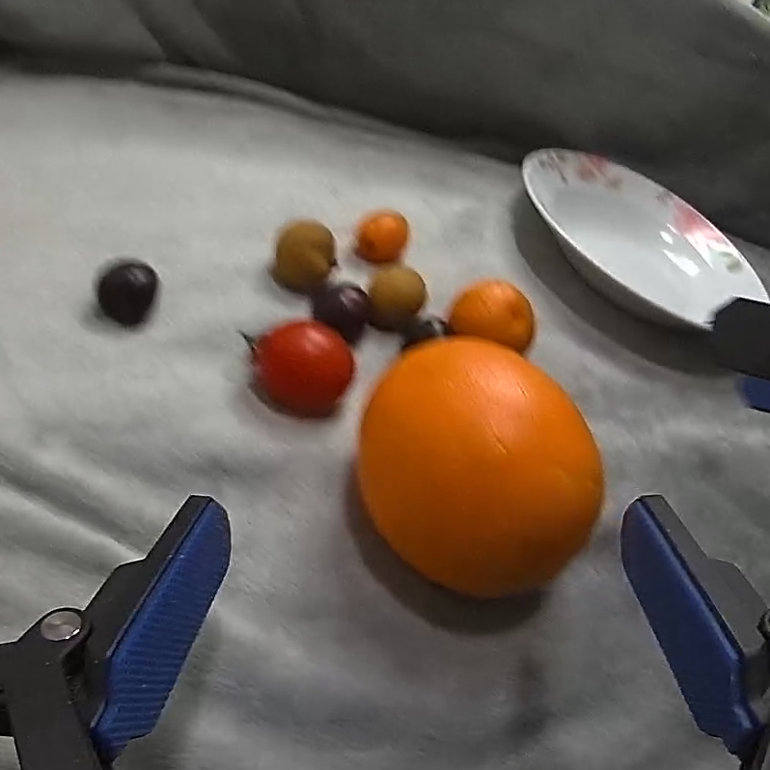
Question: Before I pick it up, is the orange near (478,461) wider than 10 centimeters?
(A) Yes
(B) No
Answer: B

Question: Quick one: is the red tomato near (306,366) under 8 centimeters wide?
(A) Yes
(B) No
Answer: A

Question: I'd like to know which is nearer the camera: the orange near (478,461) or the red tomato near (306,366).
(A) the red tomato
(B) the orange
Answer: B

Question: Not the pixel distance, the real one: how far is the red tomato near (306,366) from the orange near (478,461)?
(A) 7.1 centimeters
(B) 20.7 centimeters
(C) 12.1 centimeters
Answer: A

